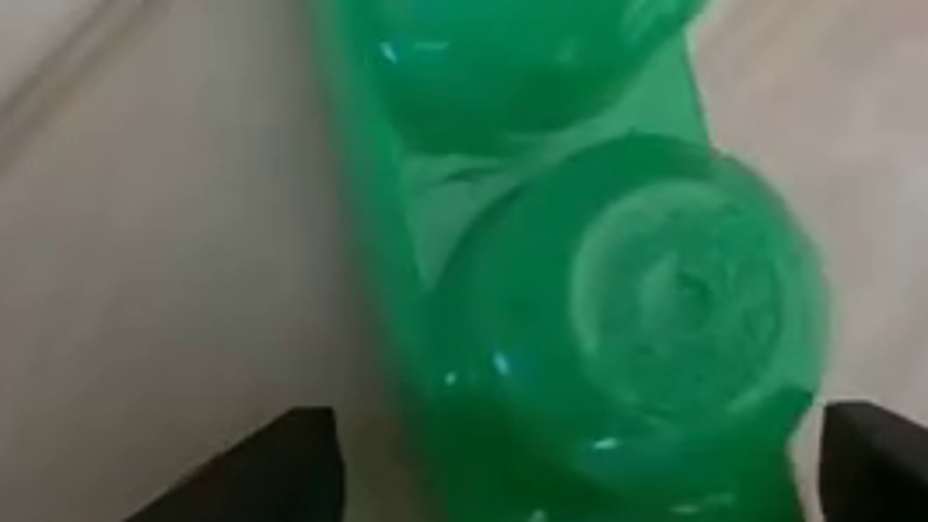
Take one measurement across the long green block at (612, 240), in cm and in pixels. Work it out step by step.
Actual size ≈ 3.2 cm
Opposite edges: (377, 299), (781, 199)
Size in pixels = √((781 - 377)² + (299 - 199)²) = 416 px
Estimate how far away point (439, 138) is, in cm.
8.9
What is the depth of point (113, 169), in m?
0.10
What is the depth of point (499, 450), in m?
0.08
